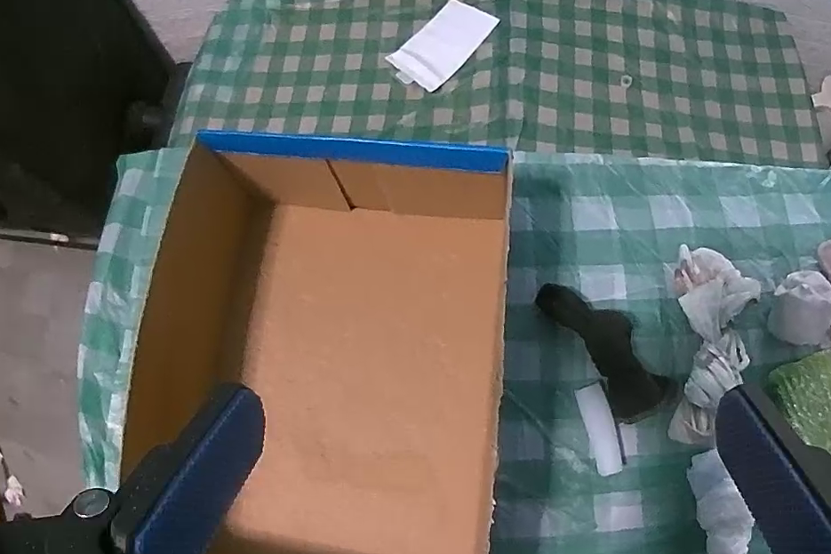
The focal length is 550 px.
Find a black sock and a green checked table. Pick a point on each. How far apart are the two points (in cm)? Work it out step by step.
Black sock: at (603, 341), depth ≈ 36.8 cm
Green checked table: at (758, 216), depth ≈ 43.6 cm
Difference in the image plane ≈ 18.0 cm
Depth difference = 43.6 − 36.8 = 6.8 cm
Distance = √(difference in the image plane² + depth difference²) = √(18.0² + 6.8²) = 19.2 cm
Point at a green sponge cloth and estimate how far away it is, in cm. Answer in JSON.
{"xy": [816, 403], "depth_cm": 35.8}
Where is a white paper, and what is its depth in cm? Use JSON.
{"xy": [443, 43], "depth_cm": 91.5}
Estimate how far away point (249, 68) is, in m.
0.913
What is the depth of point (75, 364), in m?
1.057
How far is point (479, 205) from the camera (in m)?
0.408
